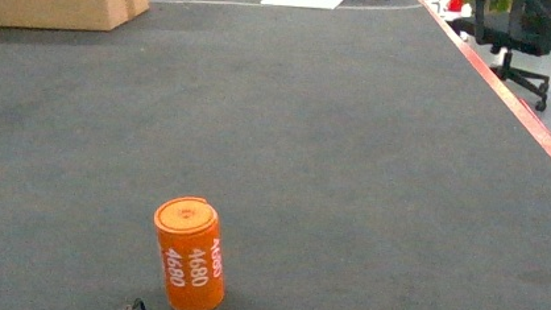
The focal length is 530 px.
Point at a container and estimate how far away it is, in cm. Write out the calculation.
Location: (186, 222)
Edge pixels: (162, 260), (220, 250)
Span in pixels = √((220 − 162)² + (260 − 250)²) = 59 px
Real span ≈ 4.2 cm
Depth = focal length × real span ÷ span in pixels = 530 × 4.2 ÷ 59 = 37.7 cm
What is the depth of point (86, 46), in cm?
106.3
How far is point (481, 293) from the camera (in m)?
0.441
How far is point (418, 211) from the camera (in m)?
0.553
